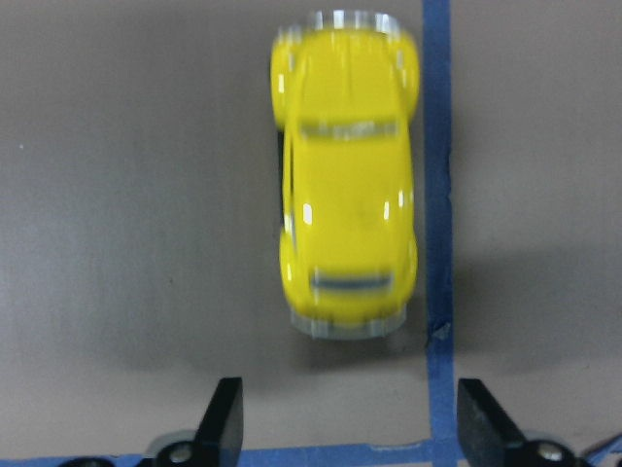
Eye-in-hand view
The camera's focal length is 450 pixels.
point (483, 174) range from camera (metres): 0.17
point (45, 241) depth from viewpoint (metres): 0.17
estimated 3D distance, point (596, 409) to point (274, 237) (metres): 0.15
camera depth of point (518, 149) (metres): 0.17
